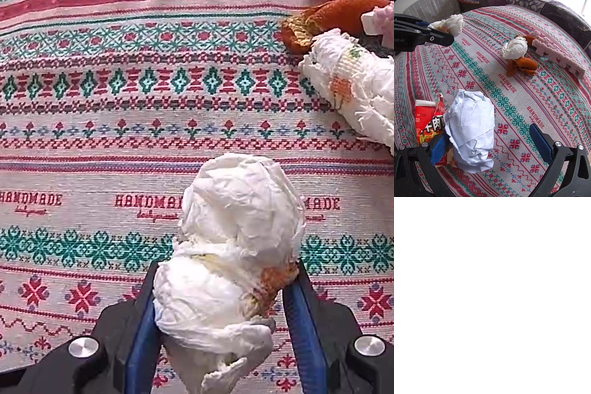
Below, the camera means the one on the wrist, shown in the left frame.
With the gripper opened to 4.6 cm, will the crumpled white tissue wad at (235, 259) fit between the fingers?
Yes
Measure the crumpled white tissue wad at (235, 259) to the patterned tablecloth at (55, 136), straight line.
About 15.3 cm
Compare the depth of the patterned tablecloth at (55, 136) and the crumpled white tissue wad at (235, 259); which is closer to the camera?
The crumpled white tissue wad
